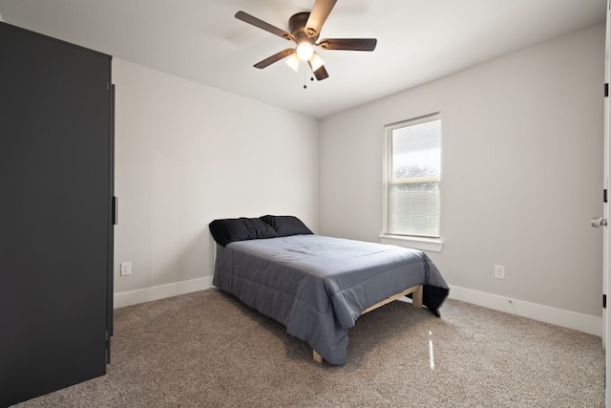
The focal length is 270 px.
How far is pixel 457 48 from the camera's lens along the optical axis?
7.95 ft

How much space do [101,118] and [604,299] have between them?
11.4 ft

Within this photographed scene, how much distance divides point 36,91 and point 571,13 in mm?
3470

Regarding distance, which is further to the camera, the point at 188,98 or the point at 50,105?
the point at 188,98

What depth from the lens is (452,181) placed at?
9.60ft

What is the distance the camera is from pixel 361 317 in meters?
2.38

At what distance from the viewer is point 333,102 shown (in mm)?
3740

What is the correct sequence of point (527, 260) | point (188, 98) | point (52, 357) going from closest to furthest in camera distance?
point (52, 357)
point (527, 260)
point (188, 98)

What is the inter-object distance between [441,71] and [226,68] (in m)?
2.24

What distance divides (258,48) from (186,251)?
2.24m

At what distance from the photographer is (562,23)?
209cm

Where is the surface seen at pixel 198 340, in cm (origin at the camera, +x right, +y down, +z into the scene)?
(-78, 100, 198)

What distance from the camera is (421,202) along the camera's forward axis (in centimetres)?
325

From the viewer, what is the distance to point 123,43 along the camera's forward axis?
236cm

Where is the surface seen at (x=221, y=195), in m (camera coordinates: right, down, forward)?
(-1.05, -0.11, 3.37)

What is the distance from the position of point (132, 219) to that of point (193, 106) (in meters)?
1.41

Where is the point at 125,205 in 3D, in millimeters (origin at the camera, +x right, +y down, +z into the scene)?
(-1773, 19, 2676)

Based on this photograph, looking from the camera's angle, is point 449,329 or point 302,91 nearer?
point 449,329

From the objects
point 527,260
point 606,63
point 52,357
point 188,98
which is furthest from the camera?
point 188,98

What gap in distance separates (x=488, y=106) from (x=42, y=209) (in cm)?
353

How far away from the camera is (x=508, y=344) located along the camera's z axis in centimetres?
193

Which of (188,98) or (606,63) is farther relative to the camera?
(188,98)

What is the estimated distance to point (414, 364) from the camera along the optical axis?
5.53 ft
